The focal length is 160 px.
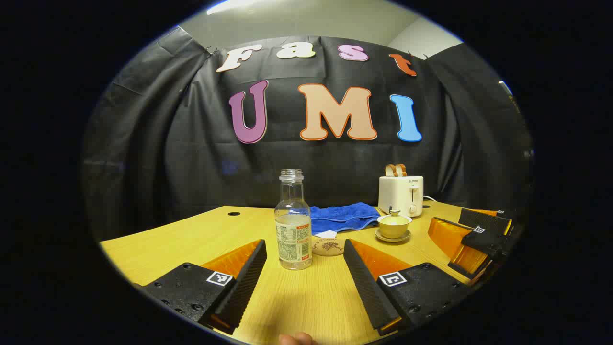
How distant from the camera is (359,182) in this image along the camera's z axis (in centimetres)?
66.0

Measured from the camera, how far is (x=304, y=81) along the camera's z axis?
63.3 centimetres

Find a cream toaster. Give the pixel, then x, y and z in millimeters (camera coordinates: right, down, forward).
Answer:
(401,194), at (314, 70, 429)

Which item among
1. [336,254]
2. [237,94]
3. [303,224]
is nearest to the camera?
[303,224]

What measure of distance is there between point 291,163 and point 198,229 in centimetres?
48.4

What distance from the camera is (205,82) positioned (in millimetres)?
631

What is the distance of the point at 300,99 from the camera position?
63.5 cm

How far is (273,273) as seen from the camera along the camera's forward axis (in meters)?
0.226

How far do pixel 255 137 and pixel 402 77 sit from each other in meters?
0.967

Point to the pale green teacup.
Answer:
(393, 226)

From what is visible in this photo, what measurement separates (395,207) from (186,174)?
3.227 ft

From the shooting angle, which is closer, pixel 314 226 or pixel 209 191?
pixel 314 226

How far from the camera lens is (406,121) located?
63.2 cm

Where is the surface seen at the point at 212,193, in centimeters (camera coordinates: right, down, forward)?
(-48.4, 10.8, 68.7)

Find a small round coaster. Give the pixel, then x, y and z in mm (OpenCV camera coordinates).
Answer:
(328, 247), at (51, 187, 313)

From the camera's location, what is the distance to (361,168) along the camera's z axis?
654mm

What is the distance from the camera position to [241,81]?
634 millimetres

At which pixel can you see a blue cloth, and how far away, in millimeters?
[342, 216], 490 millimeters

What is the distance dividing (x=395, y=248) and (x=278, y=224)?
0.277m

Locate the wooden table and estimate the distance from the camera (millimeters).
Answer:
(191, 239), 312 millimeters

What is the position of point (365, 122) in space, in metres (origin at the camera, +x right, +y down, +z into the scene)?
(0.275, -0.277, 0.633)

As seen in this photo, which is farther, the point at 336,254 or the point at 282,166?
the point at 282,166
